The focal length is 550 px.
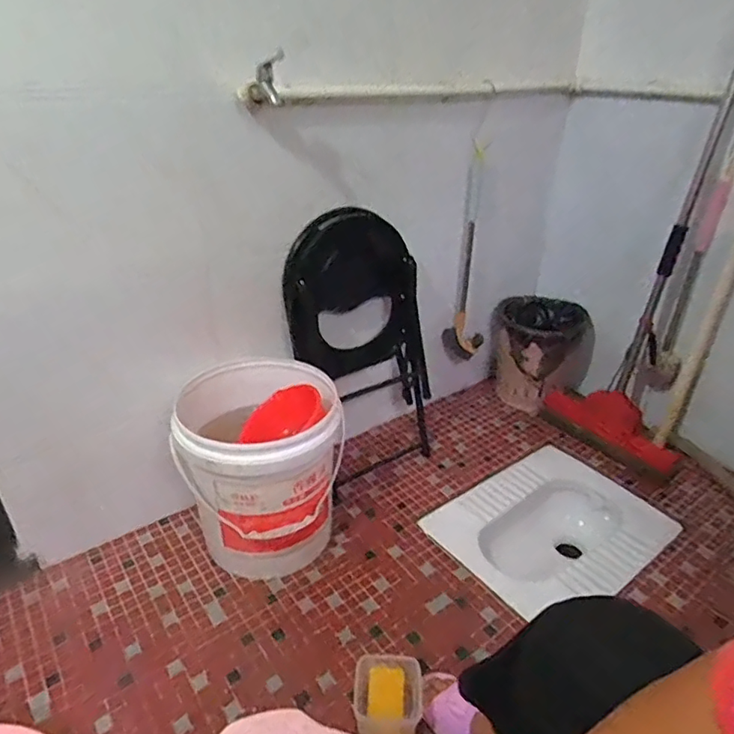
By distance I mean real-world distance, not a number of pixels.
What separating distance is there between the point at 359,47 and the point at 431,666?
1.17m

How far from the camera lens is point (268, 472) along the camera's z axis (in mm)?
990

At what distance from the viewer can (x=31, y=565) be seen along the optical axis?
1.09 metres

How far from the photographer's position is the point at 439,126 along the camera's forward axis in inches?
47.40

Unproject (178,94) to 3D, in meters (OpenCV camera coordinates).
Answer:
(-0.314, -0.454, 0.918)

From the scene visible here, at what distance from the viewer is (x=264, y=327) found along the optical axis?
118.1 centimetres

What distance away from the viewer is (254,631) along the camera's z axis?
3.315 feet

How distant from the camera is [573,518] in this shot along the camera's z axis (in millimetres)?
1379

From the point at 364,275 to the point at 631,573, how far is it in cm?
87.0

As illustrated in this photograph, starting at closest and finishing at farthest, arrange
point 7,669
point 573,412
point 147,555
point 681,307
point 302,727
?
point 302,727 < point 7,669 < point 147,555 < point 681,307 < point 573,412

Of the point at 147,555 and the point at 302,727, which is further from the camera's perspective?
the point at 147,555

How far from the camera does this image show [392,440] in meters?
1.50

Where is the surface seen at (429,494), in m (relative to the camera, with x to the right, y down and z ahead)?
(0.150, 0.307, 1.323)

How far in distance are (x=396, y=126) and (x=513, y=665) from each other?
105.7 centimetres

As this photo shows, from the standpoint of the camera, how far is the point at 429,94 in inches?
45.23

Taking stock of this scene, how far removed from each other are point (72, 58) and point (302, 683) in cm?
106.4

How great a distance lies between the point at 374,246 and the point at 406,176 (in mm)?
209

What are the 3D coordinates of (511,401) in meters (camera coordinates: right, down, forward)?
(0.426, 0.102, 1.617)

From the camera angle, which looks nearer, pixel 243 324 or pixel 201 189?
pixel 201 189

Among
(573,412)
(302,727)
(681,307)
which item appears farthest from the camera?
(573,412)

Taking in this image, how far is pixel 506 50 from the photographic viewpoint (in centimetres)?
134.5

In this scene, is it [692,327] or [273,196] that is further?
[692,327]

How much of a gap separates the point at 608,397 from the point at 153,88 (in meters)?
1.21
